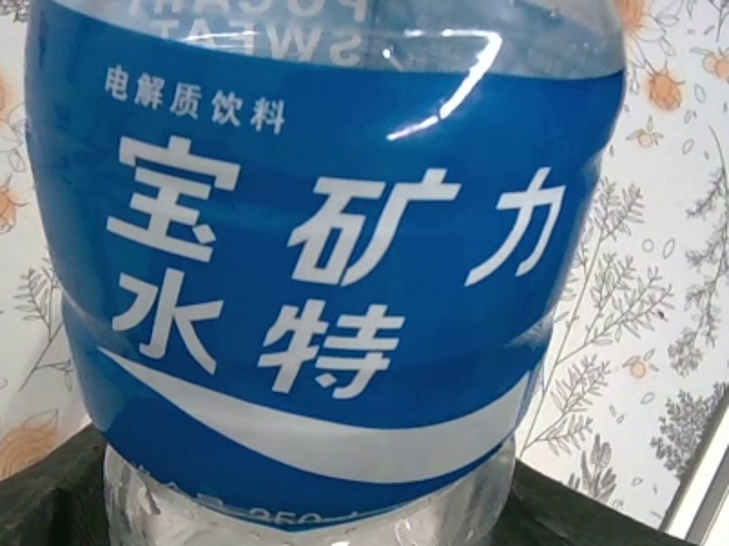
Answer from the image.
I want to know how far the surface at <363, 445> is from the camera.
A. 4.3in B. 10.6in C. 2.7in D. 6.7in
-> C.
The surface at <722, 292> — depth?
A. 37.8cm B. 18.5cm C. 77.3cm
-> A.
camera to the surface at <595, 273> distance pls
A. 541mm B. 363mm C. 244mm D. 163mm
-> B.
